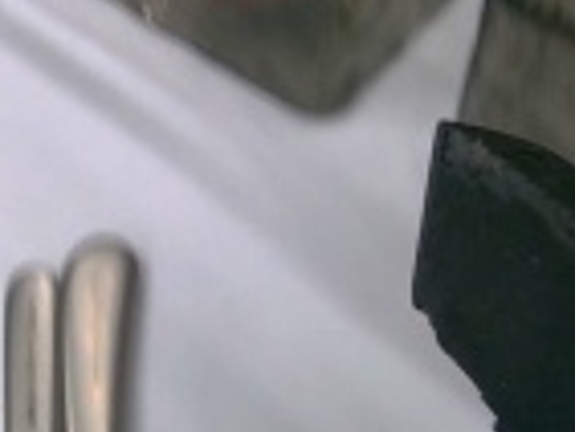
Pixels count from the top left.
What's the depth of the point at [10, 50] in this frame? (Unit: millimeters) 243 millimeters
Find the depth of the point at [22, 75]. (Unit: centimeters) 23.9 centimeters
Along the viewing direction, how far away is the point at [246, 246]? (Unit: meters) 0.214 meters
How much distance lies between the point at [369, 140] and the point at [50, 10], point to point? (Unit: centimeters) 9.9 centimeters
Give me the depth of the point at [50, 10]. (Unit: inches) 9.9 inches
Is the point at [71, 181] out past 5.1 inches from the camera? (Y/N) Y
